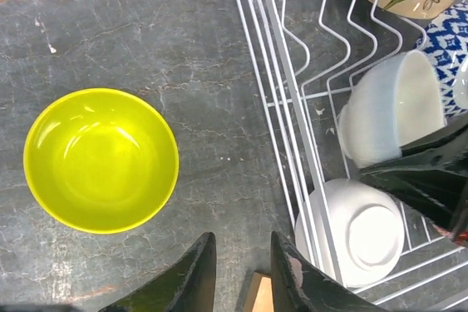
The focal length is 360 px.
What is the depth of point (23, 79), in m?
0.305
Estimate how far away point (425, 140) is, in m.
0.250
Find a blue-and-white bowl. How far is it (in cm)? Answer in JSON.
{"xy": [465, 49], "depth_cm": 32.8}
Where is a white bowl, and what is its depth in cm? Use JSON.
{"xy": [391, 115], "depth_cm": 25.9}
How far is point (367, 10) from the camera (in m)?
0.418
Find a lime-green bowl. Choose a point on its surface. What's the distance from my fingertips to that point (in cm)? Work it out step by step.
Where the fingertips would meet: at (242, 240), depth ~ 14.9 cm
Lime-green bowl: at (100, 149), depth ~ 31.5 cm
Forward = object depth - fingertip depth = 31.5 - 14.9 = 16.6 cm
Right of the fingertips ~ -12.7 cm
Down from the fingertips ~ -5.9 cm
Total distance = sqrt(forward**2 + right**2 + down**2) = sqrt(16.6**2 + (-12.7)**2 + (-5.9)**2) = 21.7 cm
